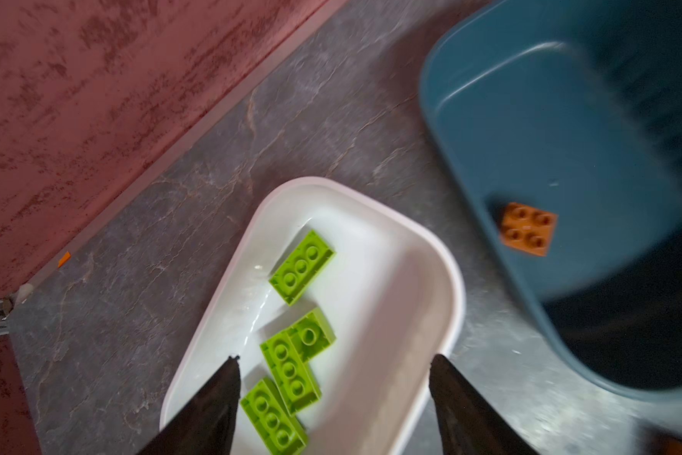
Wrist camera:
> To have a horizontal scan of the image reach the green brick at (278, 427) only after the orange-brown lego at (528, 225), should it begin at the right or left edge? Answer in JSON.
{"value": "right"}
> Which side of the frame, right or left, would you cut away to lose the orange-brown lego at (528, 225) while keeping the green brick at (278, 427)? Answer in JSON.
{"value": "right"}
